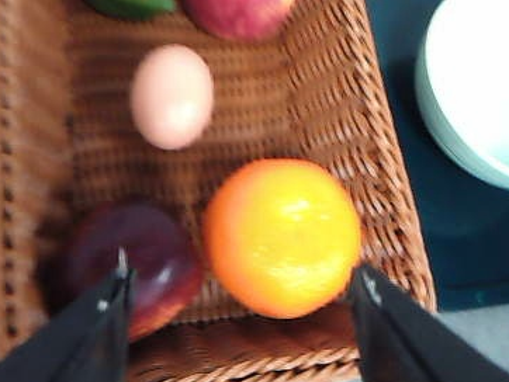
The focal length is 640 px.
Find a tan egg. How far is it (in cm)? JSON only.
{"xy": [172, 90], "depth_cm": 32.9}
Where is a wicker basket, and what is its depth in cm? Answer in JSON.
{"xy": [301, 94], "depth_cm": 38.1}
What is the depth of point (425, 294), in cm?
30.7
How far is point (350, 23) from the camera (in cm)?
35.7
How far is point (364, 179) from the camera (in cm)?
33.9
